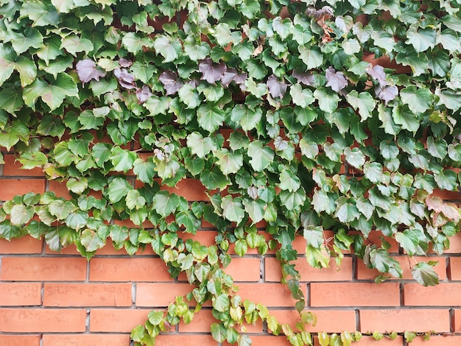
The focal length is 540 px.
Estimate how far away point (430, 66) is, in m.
1.353
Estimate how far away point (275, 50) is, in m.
1.295
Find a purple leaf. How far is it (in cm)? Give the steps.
Pixel: (88, 71)
Edge pixels: (76, 65), (103, 76)
Span in the image = √((103 − 76)² + (76 − 65)²) = 29 px
Physical span ≈ 6.9 cm
Depth = focal length × physical span / span in the image = 540 × 6.9 / 29 = 128.5 cm
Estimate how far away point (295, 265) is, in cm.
138.9
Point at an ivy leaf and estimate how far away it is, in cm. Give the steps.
Pixel: (50, 91)
Edge pixels: (23, 97), (76, 85)
Span in the image = √((76 − 23)² + (97 − 85)²) = 54 px
Physical span ≈ 12.8 cm
Depth = focal length × physical span / span in the image = 540 × 12.8 / 54 = 128.0 cm
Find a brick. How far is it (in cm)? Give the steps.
Pixel: (405, 320)
Edge pixels: (360, 320), (449, 320)
Span in the image = 449 − 360 = 89 px
Physical span ≈ 23.1 cm
Depth = focal length × physical span / span in the image = 540 × 23.1 / 89 = 140.2 cm
